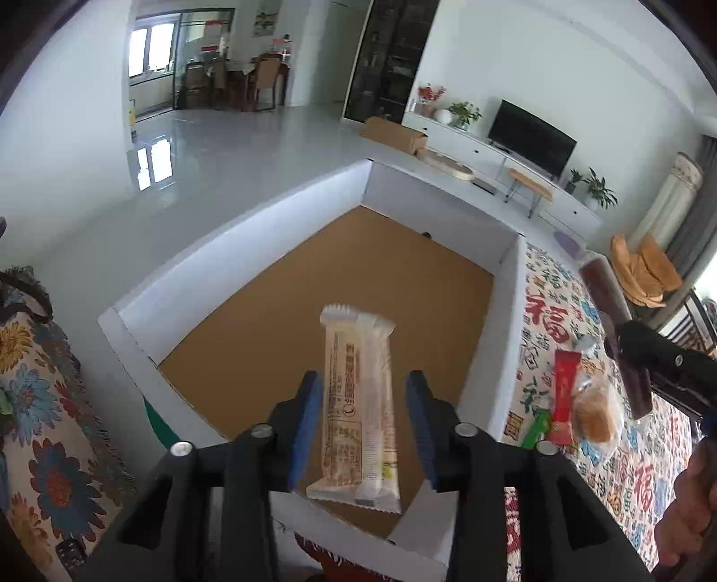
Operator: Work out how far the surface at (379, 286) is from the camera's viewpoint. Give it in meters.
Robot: 0.384
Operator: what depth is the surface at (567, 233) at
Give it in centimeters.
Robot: 220.4
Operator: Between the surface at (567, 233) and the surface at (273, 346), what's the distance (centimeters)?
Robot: 303.7
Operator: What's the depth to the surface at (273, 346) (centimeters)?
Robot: 28.7
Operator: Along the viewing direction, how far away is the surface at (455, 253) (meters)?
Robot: 0.482
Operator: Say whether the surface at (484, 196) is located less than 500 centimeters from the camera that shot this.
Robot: Yes.
